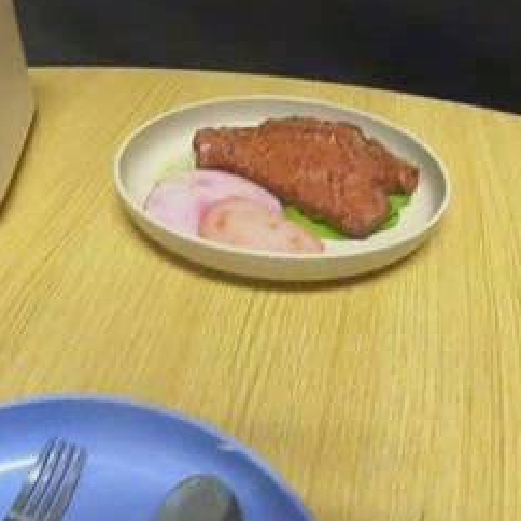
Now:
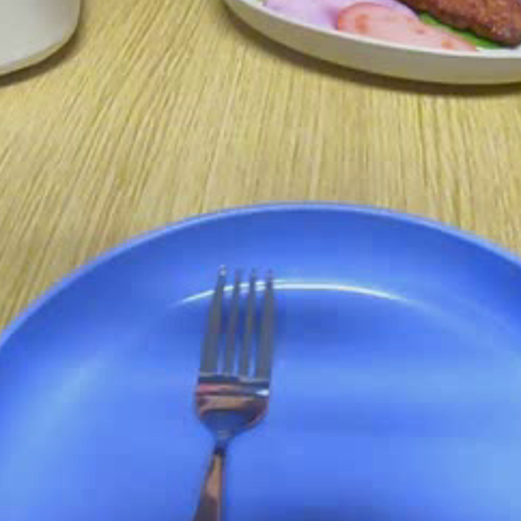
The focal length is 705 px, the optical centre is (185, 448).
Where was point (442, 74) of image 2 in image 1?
[277, 272]
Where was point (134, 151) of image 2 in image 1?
[14, 328]
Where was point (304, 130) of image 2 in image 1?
[146, 322]
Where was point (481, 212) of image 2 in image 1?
[268, 400]
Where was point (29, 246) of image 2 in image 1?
out of view
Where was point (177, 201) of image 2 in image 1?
[32, 375]
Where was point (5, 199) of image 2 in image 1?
out of view
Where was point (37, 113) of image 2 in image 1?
out of view
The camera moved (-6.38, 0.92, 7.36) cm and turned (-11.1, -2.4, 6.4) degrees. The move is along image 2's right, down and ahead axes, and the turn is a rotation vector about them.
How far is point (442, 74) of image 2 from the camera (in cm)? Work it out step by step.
Match in image 1: (277, 272)
Lens distortion: too large to triangulate
Estimated depth ≈ 24.0 cm
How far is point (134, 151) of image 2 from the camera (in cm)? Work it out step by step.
Match in image 1: (14, 328)
Lens distortion: too large to triangulate
Estimated depth ≈ 25.9 cm
